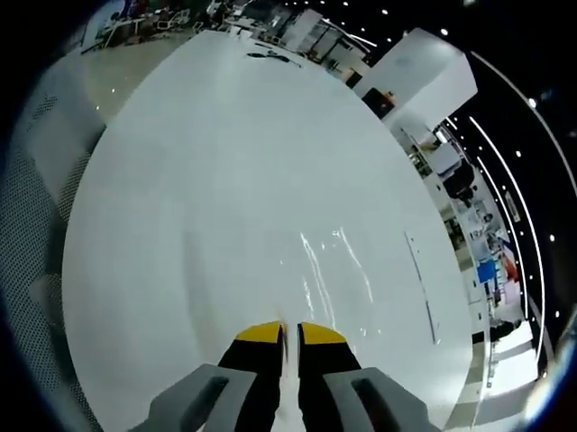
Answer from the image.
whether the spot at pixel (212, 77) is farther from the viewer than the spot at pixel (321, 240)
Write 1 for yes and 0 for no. 1
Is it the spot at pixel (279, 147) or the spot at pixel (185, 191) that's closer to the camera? The spot at pixel (185, 191).
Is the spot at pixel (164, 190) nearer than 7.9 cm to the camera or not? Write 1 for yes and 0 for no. 0
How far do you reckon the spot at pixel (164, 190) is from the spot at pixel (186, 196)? 2.6 cm.
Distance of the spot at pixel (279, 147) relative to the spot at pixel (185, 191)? 17.2 cm.
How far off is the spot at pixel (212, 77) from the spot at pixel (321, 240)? 42.9 cm.
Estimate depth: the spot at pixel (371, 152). 50.8 cm.
